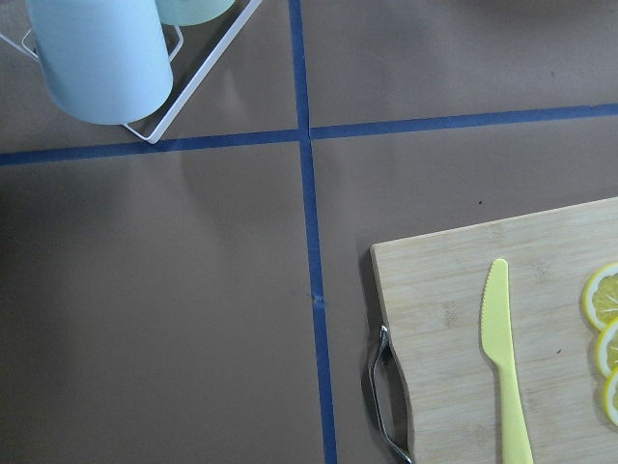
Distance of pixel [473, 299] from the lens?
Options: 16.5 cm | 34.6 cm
34.6 cm

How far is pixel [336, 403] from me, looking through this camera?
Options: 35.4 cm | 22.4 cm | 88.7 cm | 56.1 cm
35.4 cm

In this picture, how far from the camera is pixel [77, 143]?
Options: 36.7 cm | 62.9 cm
36.7 cm

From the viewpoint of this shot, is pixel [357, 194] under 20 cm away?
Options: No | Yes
No

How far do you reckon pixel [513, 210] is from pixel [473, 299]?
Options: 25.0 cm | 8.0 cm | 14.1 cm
8.0 cm

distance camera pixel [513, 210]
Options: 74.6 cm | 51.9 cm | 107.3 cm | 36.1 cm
36.1 cm

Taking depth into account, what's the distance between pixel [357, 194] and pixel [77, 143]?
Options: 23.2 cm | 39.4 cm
23.2 cm

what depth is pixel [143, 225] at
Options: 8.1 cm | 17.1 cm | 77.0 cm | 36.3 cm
36.3 cm

